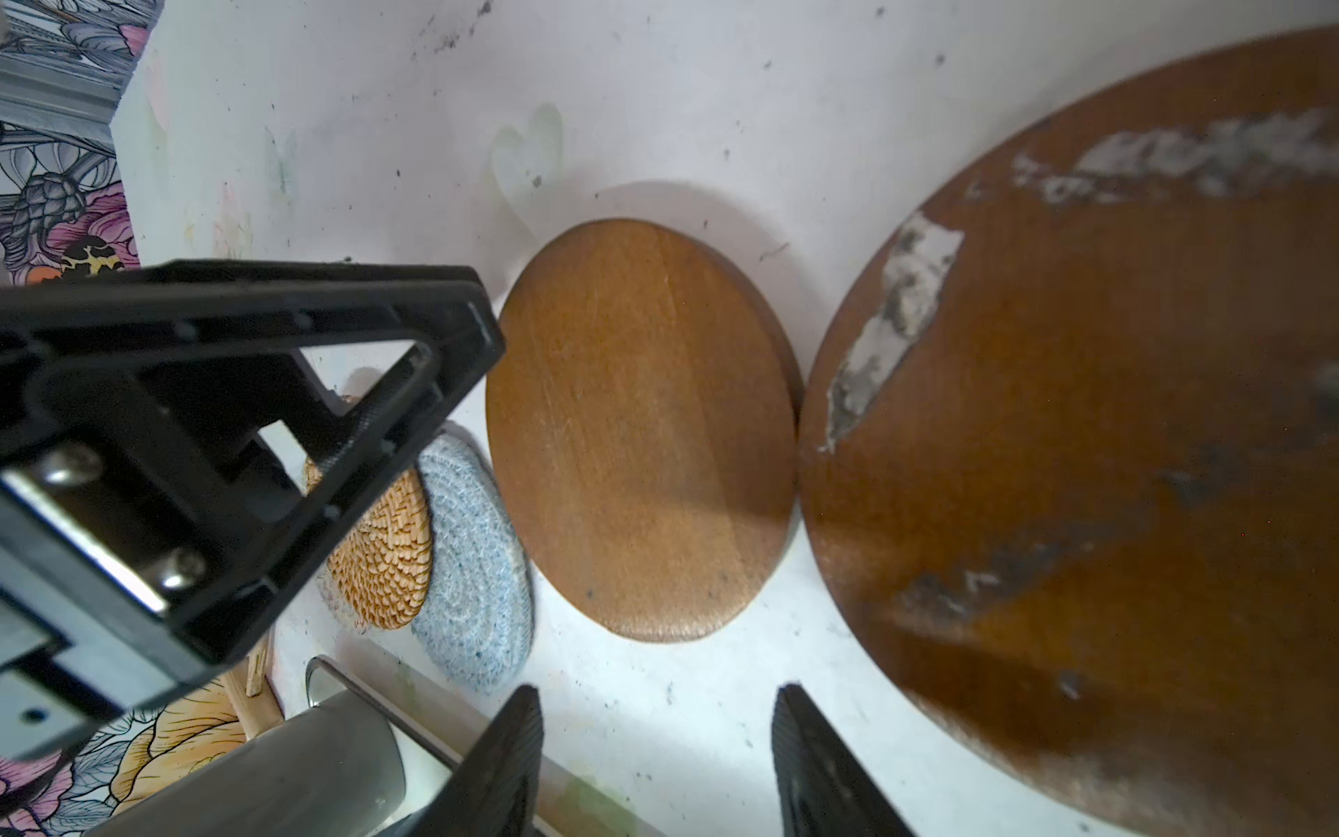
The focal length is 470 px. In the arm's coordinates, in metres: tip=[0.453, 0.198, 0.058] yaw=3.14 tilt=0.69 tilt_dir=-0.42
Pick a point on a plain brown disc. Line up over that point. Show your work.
Plain brown disc: pixel (646, 435)
Where the gripper would land: (726, 633)
Error right in the picture ~ -0.024 m
Error up in the picture ~ 0.045 m
Picture right, in the arm's axes = (cos(yaw), sin(yaw)) = (cos(3.14), sin(3.14)) = (-1.000, 0.002)
Picture up, in the arm's axes = (-sin(yaw), cos(yaw)) = (-0.002, -1.000)
Move = error right * picture right + error up * picture up = -0.024 * (-1.000, 0.002) + 0.045 * (-0.002, -1.000) = (0.024, -0.045) m
Goal = tip + move = (0.453, 0.198) + (0.024, -0.045) = (0.477, 0.153) m
Length of the move = sqrt(0.024**2 + (-0.045)**2) = 0.051 m
Lined up before moving (within 0.02 m)? 0.051 >= 0.02, so no
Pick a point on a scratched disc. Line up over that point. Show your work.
Scratched disc: pixel (1086, 435)
Where the gripper would land: (726, 633)
Error right in the picture ~ 0.061 m
Error up in the picture ~ 0.055 m
Picture right, in the arm's axes = (cos(yaw), sin(yaw)) = (cos(3.14), sin(3.14)) = (-1.000, 0.002)
Picture up, in the arm's axes = (-sin(yaw), cos(yaw)) = (-0.002, -1.000)
Move = error right * picture right + error up * picture up = 0.061 * (-1.000, 0.002) + 0.055 * (-0.002, -1.000) = (-0.061, -0.055) m
Goal = tip + move = (0.453, 0.198) + (-0.061, -0.055) = (0.392, 0.143) m
Length of the move = sqrt((-0.061)**2 + (-0.055)**2) = 0.082 m
Lined up before moving (within 0.02 m)? 0.082 >= 0.02, so no
